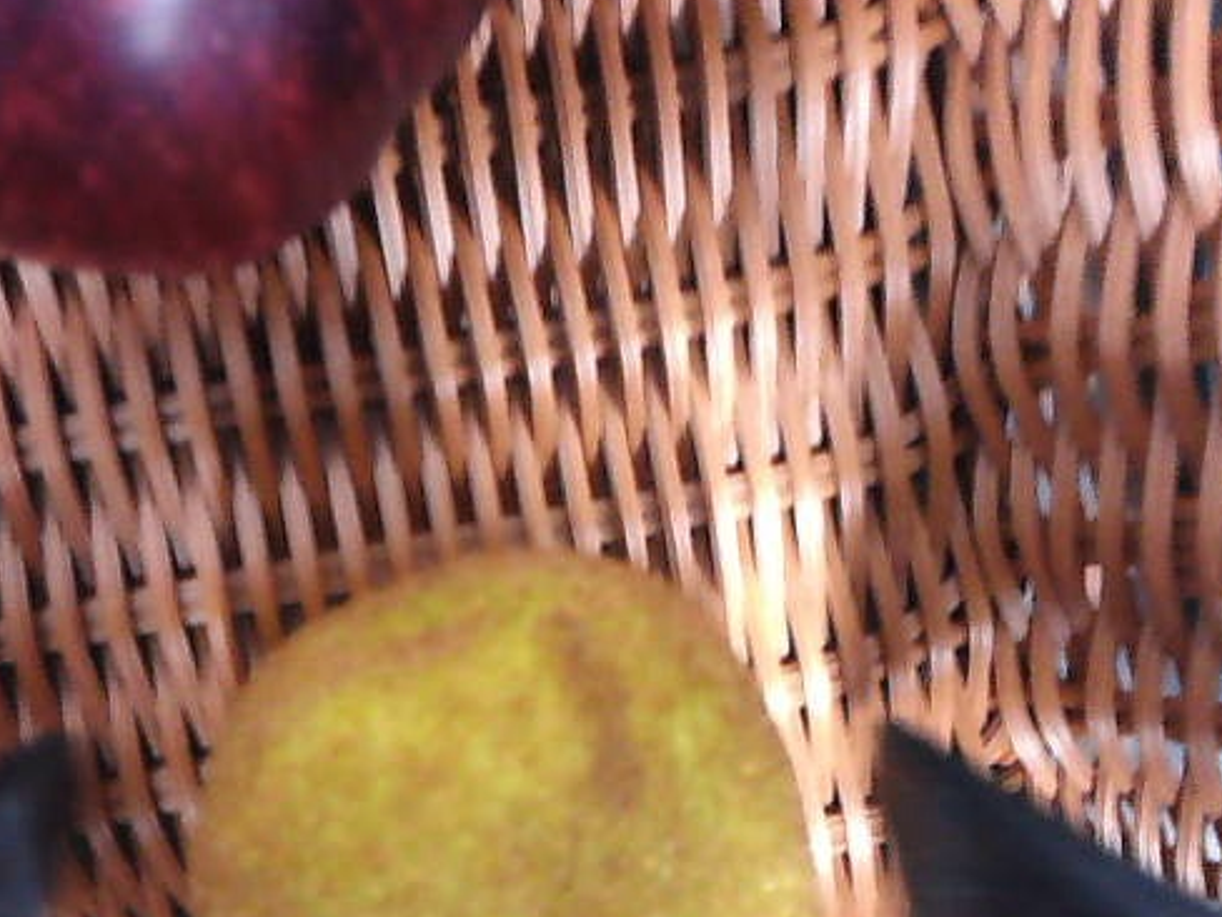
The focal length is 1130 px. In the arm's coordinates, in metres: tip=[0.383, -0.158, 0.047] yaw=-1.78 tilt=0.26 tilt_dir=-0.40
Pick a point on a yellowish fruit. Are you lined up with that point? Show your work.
Yellowish fruit: at (512, 845)
Spot straight below the gripper: (486, 756)
Offset right in the image: about 0.000 m
Offset up in the image: about 0.005 m (as if seen from straight overhead; perspective puts the point's pixel below the landing spot)
Image right, in the arm's axes = (cos(yaw), sin(yaw)) = (cos(-1.78), sin(-1.78)) = (-0.208, -0.978)
Image up, in the arm's axes = (-sin(yaw), cos(yaw)) = (0.978, -0.208)
Move = offset right * image right + offset up * image up = 0.000 * (-0.208, -0.978) + 0.005 * (0.978, -0.208) = (0.005, -0.001) m
New position = tip + move = (0.383, -0.158) + (0.005, -0.001) = (0.388, -0.159) m
Distance to move = sqrt(0.005^2 + (-0.001)^2) = 0.005 m
Lined up (within 0.02 m)? 0.005 < 0.02, so yes
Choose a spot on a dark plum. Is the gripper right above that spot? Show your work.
Dark plum: at (86, 31)
Spot straight below the gripper: (486, 756)
Offset right in the image: about -0.028 m
Offset up in the image: about 0.063 m
Image right, in the arm's axes = (cos(yaw), sin(yaw)) = (cos(-1.78), sin(-1.78)) = (-0.208, -0.978)
Image up, in the arm's axes = (-sin(yaw), cos(yaw)) = (0.978, -0.208)
Move = offset right * image right + offset up * image up = -0.028 * (-0.208, -0.978) + 0.063 * (0.978, -0.208) = (0.067, 0.014) m
New position = tip + move = (0.383, -0.158) + (0.067, 0.014) = (0.450, -0.144) m
Distance to move = sqrt(0.067^2 + 0.014^2) = 0.068 m
Lined up (within 0.02 m)? 0.068 >= 0.02, so no
